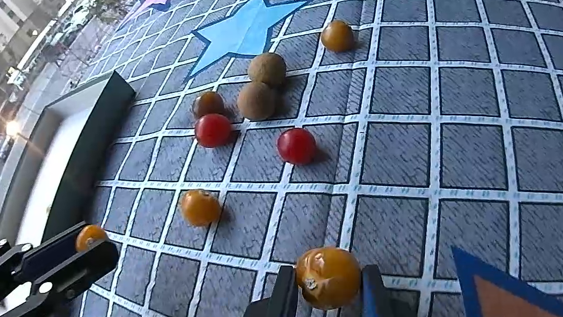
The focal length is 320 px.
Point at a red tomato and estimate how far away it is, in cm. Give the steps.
Location: (296, 143)
Endpoints: (277, 146), (315, 146)
Size in pixels = 315 - 277 = 38 px
Real size ≈ 2.0 cm
Depth = focal length · real size / size in pixels = 320 · 2.0 / 38 = 16.8 cm
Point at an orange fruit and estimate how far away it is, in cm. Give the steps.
Location: (327, 273)
Endpoints: (323, 247), (333, 307)
Size in pixels = √((333 - 323)² + (307 - 247)²) = 61 px
Real size ≈ 2.2 cm
Depth = focal length · real size / size in pixels = 320 · 2.2 / 61 = 11.5 cm
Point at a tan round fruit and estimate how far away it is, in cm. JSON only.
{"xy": [267, 67], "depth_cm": 18.5}
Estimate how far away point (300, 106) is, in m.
0.188
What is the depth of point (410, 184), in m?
0.148
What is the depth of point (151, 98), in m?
0.252
